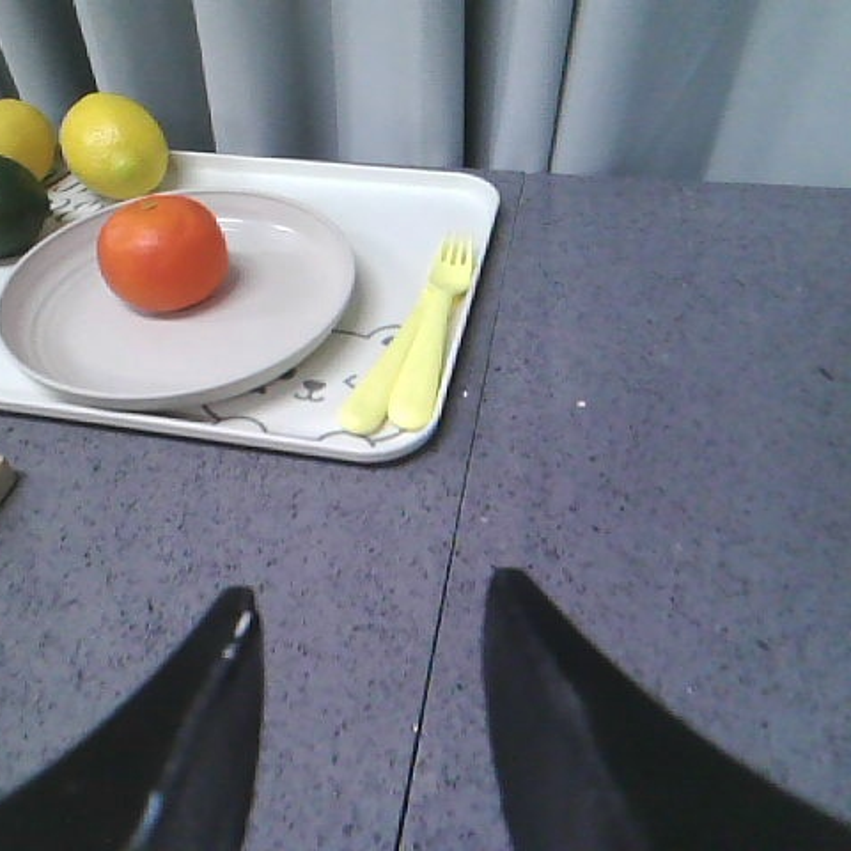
The orange at (163,252) is how far from the plate at (73,335) (cm)? Round it. Say it as you would aloud.
Eight centimetres.

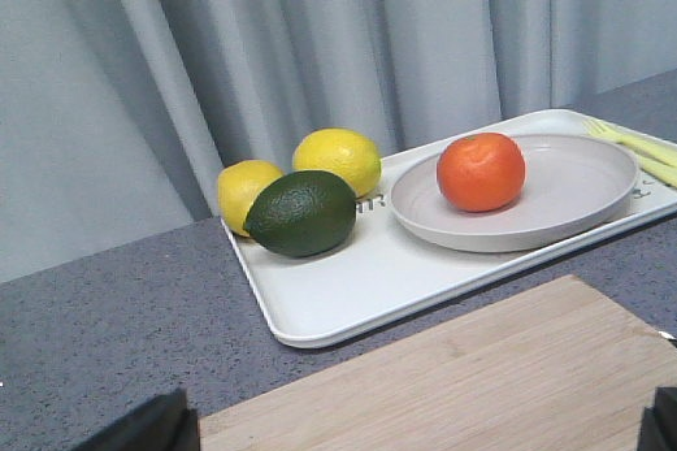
The plate at (581,178) is how far from the tray at (325,299) (cm)? Round it. Say it as you would aloud.
Twenty-five centimetres.

